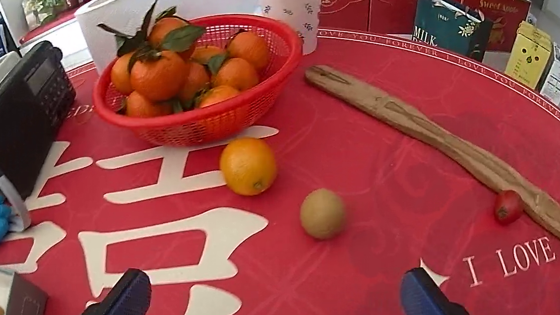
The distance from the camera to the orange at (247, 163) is 17 centimetres.
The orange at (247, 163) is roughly 3 centimetres across.
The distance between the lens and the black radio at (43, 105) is 23 centimetres.
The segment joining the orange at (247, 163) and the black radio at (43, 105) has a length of 23 centimetres.
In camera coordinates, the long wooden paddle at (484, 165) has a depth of 18 centimetres.
